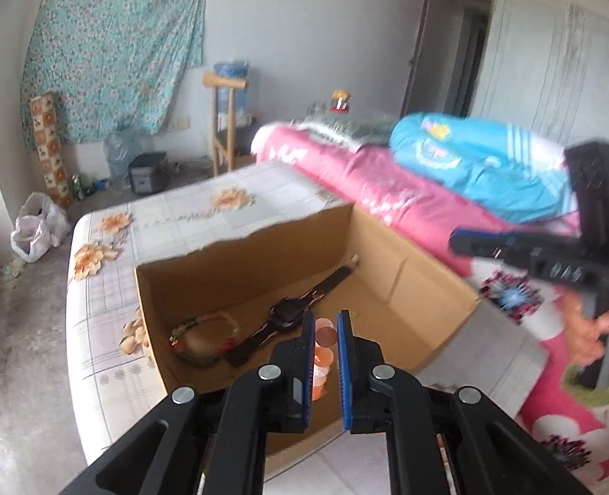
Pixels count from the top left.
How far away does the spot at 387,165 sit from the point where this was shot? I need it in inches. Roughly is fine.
Around 30in.
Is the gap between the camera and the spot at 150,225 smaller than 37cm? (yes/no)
No.
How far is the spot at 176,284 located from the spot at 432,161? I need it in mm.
Around 693mm.
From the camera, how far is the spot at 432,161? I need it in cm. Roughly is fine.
Around 69cm.
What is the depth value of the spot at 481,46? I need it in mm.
Around 1948mm.
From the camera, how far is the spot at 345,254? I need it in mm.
Around 440mm.
